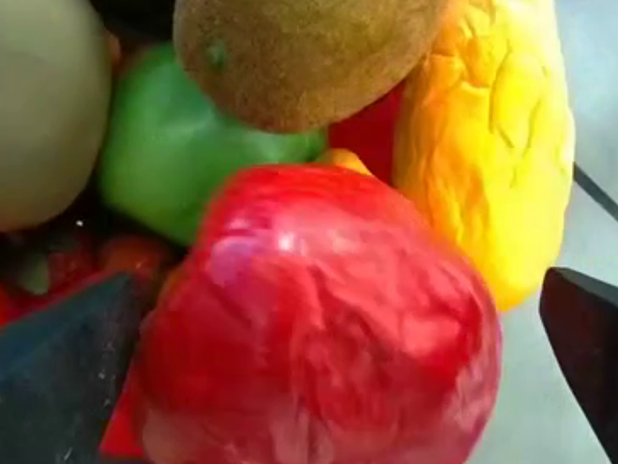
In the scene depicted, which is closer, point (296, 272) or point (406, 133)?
point (296, 272)

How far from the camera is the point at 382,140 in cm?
17.8

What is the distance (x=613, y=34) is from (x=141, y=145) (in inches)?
110.80

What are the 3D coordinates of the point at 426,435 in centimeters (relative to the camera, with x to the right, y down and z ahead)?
(2.1, 3.6, 9.9)

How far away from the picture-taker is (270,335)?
9.2 cm

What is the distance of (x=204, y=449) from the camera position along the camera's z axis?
3.98 inches

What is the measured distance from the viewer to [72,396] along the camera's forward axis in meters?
0.08

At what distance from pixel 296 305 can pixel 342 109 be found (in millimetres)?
58

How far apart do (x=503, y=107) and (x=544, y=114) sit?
0.52 inches

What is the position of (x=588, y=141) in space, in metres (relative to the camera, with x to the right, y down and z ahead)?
(1.114, -0.360, 2.195)

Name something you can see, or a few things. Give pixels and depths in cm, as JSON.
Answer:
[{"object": "glossy red fruit", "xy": [323, 335], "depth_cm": 9.3}, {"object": "fuzzy brown kiwi", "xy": [314, 5], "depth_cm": 11.4}]

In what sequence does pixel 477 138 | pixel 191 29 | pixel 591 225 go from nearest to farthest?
pixel 191 29 → pixel 477 138 → pixel 591 225

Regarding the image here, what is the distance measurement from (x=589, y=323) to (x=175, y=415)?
7.4 cm

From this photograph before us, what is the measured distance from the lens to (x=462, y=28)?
155 mm

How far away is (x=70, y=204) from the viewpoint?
16.8 cm

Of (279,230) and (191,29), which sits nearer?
(279,230)

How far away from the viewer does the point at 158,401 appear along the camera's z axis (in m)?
0.10

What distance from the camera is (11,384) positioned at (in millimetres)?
68
